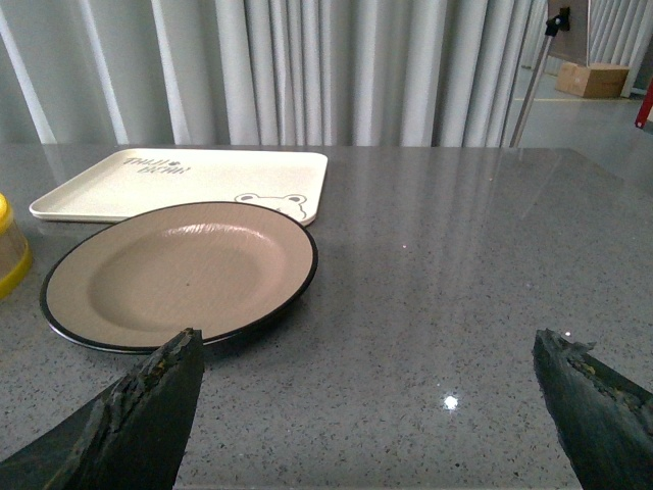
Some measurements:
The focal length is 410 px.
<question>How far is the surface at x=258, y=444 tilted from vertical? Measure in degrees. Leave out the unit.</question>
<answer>90</answer>
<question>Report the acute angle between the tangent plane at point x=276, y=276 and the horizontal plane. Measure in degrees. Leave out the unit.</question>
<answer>33</answer>
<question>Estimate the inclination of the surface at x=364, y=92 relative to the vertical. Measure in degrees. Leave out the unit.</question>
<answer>4</answer>
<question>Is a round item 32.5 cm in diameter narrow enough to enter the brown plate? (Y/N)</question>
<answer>N.</answer>
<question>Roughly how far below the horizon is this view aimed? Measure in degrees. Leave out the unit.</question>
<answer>30</answer>
